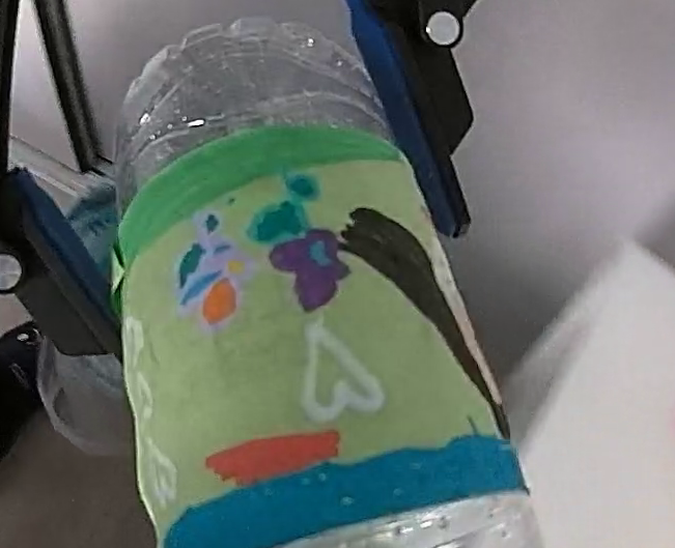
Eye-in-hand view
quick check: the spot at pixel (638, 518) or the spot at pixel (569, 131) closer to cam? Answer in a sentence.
Weighing the spot at pixel (638, 518) against the spot at pixel (569, 131) for camera distance, the nearer is the spot at pixel (638, 518).
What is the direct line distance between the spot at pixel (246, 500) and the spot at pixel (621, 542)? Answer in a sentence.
The vector from the spot at pixel (246, 500) to the spot at pixel (621, 542) has a length of 19.5 cm.
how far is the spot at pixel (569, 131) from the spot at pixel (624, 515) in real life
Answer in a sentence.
Between the spot at pixel (624, 515) and the spot at pixel (569, 131), the distance is 28.6 cm.
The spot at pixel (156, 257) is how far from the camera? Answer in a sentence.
The spot at pixel (156, 257) has a depth from the camera of 9.9 cm.
